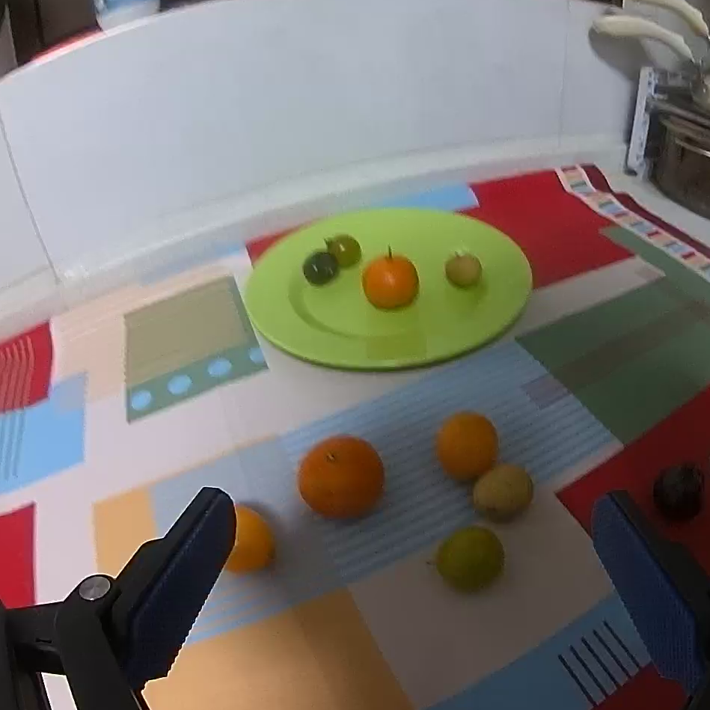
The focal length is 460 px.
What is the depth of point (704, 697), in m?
0.041
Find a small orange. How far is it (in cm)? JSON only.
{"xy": [248, 539], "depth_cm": 18.0}
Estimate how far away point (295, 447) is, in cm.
24.6
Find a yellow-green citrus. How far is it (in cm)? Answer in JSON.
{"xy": [469, 557], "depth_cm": 17.7}
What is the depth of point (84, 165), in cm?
28.5
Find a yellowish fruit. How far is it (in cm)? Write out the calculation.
Position in the image: (501, 492)
Opposite edges: (478, 512), (529, 474)
Size in the image = sqrt((529 - 478)^2 + (512 - 474)^2) = 64 px
Physical size: about 2.9 cm
Distance = focal length * physical size / size in the image = 460 * 2.9 / 64 = 20.8 cm
